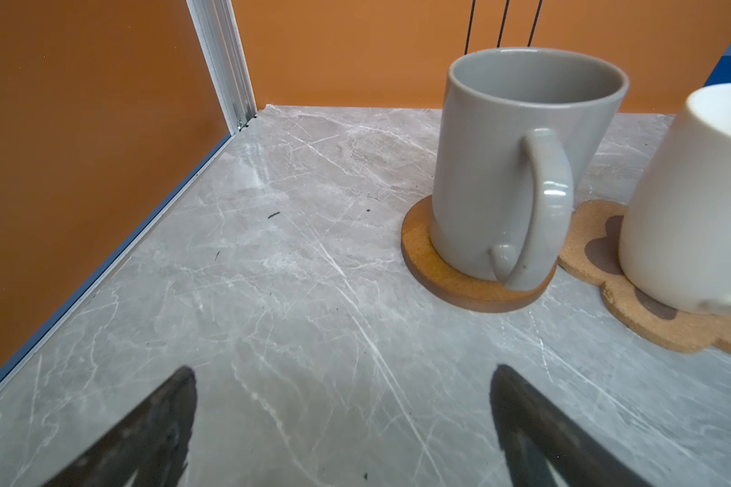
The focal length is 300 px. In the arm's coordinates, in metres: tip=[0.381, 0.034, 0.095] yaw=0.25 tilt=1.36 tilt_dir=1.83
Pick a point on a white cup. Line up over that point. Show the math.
White cup: at (703, 252)
Where the gripper would land: (350, 469)
Gap right in the image ≈ 0.177 m
Gap up in the image ≈ 0.061 m
Image right, in the arm's axes = (cos(yaw), sin(yaw)) = (cos(0.25), sin(0.25)) = (0.969, 0.247)
Image up, in the arm's axes = (-sin(yaw), cos(yaw)) = (-0.247, 0.969)
Move = gap right · image right + gap up · image up = 0.177 · (0.969, 0.247) + 0.061 · (-0.247, 0.969) = (0.156, 0.103) m
New position = tip + move = (0.381, 0.034) + (0.156, 0.103) = (0.537, 0.137) m
Distance to move = √(0.156² + 0.103²) = 0.187 m
Lined up before the move (within 0.02 m)? 0.187 ≥ 0.02, so no
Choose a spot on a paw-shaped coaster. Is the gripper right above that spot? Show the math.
Paw-shaped coaster: at (696, 335)
Where the gripper would land: (350, 469)
Gap right in the image ≈ 0.196 m
Gap up in the image ≈ 0.049 m
Image right, in the arm's axes = (cos(yaw), sin(yaw)) = (cos(0.25), sin(0.25)) = (0.969, 0.247)
Image up, in the arm's axes = (-sin(yaw), cos(yaw)) = (-0.247, 0.969)
Move = gap right · image right + gap up · image up = 0.196 · (0.969, 0.247) + 0.049 · (-0.247, 0.969) = (0.178, 0.096) m
New position = tip + move = (0.381, 0.034) + (0.178, 0.096) = (0.559, 0.130) m
Distance to move = √(0.178² + 0.096²) = 0.202 m
Lined up (within 0.02 m)? 0.202 ≥ 0.02, so no
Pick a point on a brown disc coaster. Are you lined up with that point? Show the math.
Brown disc coaster: at (483, 296)
Where the gripper would land: (350, 469)
Gap right in the image ≈ 0.088 m
Gap up in the image ≈ 0.079 m
Image right, in the arm's axes = (cos(yaw), sin(yaw)) = (cos(0.25), sin(0.25)) = (0.969, 0.247)
Image up, in the arm's axes = (-sin(yaw), cos(yaw)) = (-0.247, 0.969)
Move = gap right · image right + gap up · image up = 0.088 · (0.969, 0.247) + 0.079 · (-0.247, 0.969) = (0.066, 0.098) m
New position = tip + move = (0.381, 0.034) + (0.066, 0.098) = (0.447, 0.132) m
Distance to move = √(0.066² + 0.098²) = 0.118 m
Lined up (within 0.02 m)? 0.118 ≥ 0.02, so no
